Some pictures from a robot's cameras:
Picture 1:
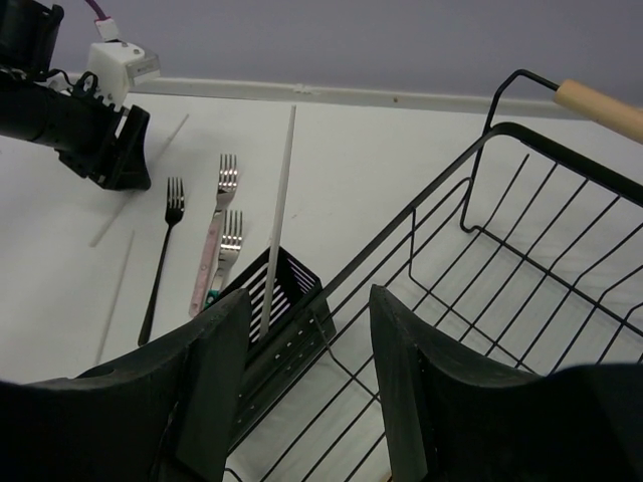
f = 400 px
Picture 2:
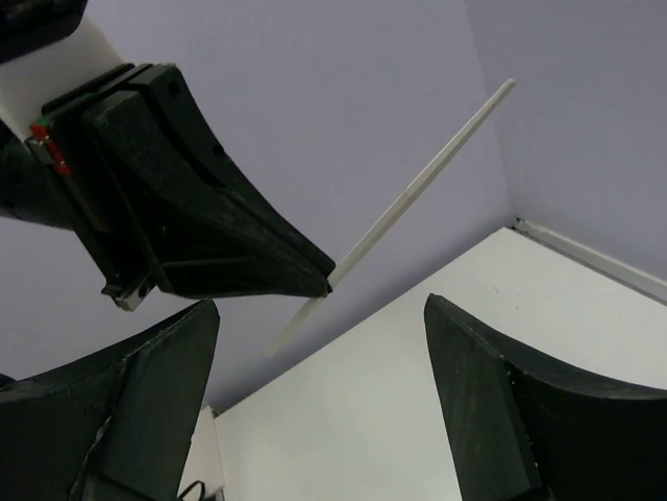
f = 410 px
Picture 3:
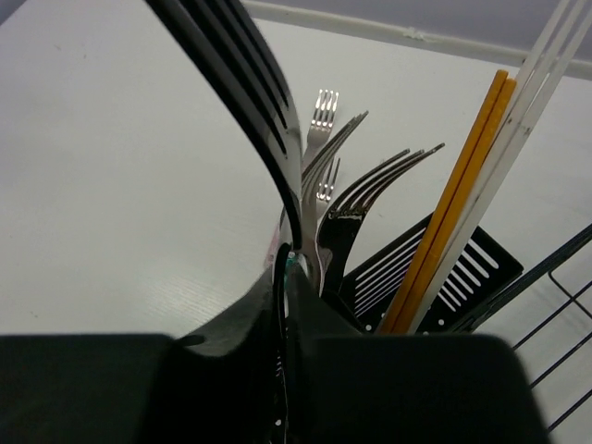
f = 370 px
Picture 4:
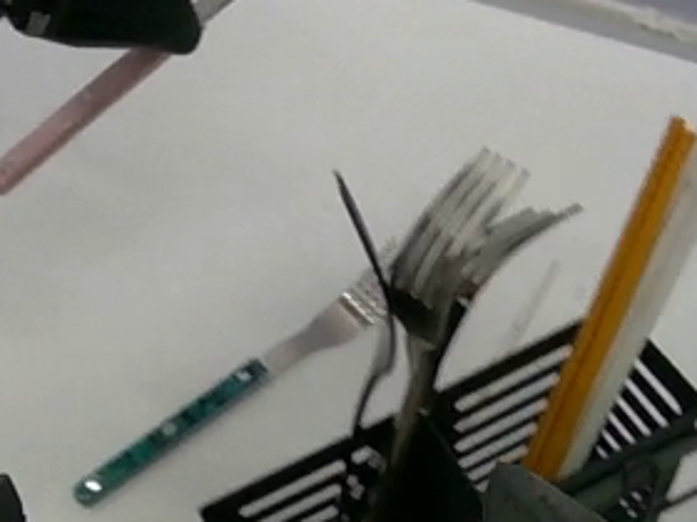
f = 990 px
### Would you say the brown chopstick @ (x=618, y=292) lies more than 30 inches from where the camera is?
no

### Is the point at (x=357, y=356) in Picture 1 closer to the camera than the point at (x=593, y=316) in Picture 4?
no

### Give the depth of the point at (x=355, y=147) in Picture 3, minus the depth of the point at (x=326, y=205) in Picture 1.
-4 inches

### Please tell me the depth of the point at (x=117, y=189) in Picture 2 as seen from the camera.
7 inches

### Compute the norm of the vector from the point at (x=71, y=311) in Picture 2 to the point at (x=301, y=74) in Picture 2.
20 inches

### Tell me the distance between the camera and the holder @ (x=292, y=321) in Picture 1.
11 inches

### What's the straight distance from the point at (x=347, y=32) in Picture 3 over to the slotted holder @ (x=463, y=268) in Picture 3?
16 inches

